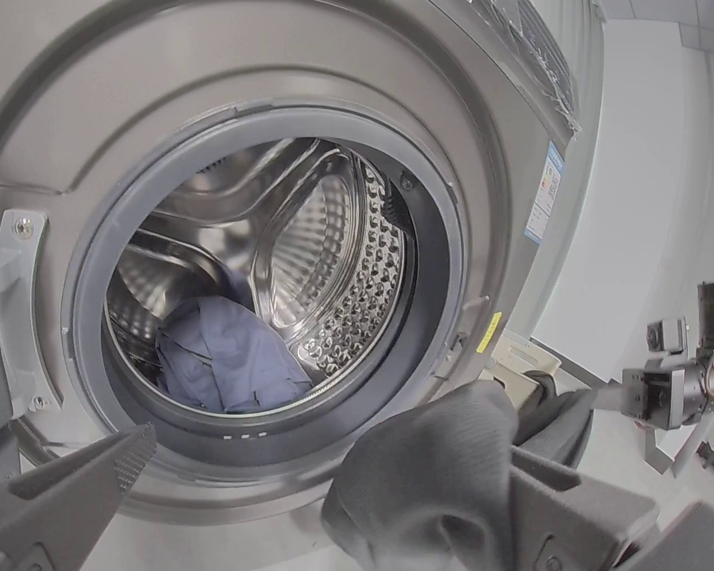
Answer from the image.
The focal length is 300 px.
depth to the drum at pixel (335, 253) (cm): 57.6
nearer the camera, the spot at (120, 399) or the spot at (254, 58): spot at (254, 58)
the spot at (475, 238) depth estimate (cm): 28.2
further back: the spot at (294, 538) or the spot at (441, 118): spot at (294, 538)
straight-line distance the drum at pixel (335, 253) to the spot at (294, 538) (cm): 48.7
measured depth of the spot at (308, 441) (cm): 29.3
the spot at (381, 165) depth estimate (cm): 22.0
